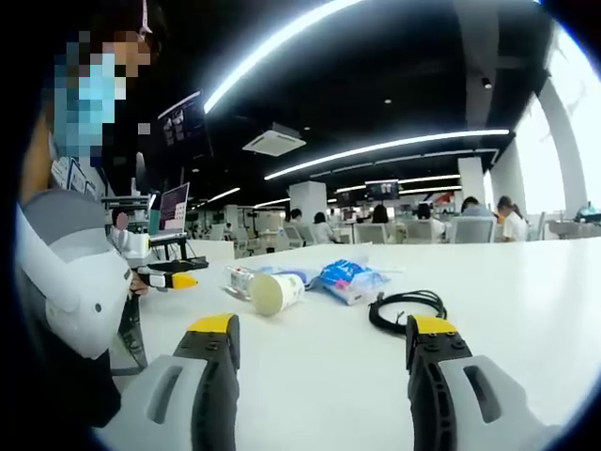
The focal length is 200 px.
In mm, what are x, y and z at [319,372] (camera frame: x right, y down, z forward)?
(0, 147, 165)

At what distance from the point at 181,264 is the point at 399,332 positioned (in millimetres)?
457

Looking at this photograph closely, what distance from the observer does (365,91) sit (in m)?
2.42

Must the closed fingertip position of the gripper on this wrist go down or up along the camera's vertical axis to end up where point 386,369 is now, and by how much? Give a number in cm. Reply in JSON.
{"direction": "down", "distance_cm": 8.9}

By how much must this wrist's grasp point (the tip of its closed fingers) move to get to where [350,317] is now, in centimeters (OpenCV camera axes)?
(3.8, 8.5, 16.4)

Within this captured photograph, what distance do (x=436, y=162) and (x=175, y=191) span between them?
5.86 metres

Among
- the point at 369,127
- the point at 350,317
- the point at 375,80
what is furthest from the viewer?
the point at 369,127

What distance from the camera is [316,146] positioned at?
442.7 cm

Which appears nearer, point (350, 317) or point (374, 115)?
point (350, 317)

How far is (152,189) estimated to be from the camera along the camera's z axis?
3.484 ft

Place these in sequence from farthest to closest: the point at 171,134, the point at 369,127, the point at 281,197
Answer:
the point at 281,197
the point at 369,127
the point at 171,134

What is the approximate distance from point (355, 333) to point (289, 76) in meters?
2.88

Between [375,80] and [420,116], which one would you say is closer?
[375,80]

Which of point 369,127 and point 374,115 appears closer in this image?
point 374,115

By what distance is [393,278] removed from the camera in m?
0.47

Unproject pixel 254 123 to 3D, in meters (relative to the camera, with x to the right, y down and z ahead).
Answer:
(-1.231, -1.966, 3.213)

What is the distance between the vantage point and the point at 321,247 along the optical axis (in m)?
1.22

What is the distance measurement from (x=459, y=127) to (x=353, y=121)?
231.8cm

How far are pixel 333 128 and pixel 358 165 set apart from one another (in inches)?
70.07

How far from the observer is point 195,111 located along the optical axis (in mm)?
696

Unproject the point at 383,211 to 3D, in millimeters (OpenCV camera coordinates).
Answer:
(918, -240, 2761)

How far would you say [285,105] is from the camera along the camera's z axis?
2782mm

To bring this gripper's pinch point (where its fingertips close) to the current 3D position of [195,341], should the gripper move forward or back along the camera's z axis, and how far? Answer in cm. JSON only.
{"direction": "back", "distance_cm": 5.8}

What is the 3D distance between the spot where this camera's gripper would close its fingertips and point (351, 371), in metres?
0.10

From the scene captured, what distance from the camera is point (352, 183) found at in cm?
552.8

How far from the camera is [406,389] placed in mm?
122

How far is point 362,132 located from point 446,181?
2.92 metres
